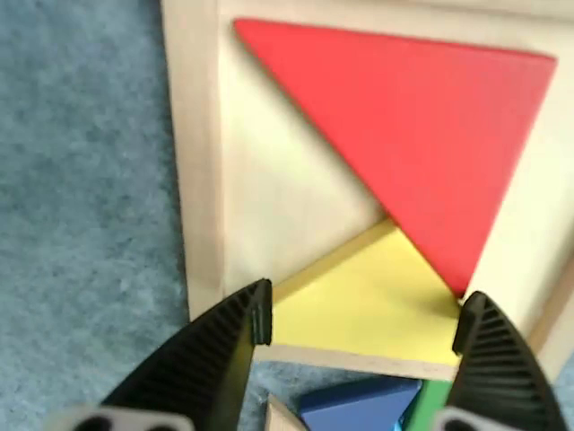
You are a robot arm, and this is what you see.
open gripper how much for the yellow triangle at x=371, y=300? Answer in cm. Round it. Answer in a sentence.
To grasp the yellow triangle at x=371, y=300, the gripper must open about 5 cm.
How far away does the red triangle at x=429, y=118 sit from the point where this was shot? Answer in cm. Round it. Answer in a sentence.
The estimated depth of the red triangle at x=429, y=118 from the camera is 9 cm.
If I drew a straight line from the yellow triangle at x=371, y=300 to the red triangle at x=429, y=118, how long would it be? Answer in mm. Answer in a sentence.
From the yellow triangle at x=371, y=300 to the red triangle at x=429, y=118 it is 55 mm.
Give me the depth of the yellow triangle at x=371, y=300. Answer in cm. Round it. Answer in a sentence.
The camera is separated from the yellow triangle at x=371, y=300 by 12 cm.
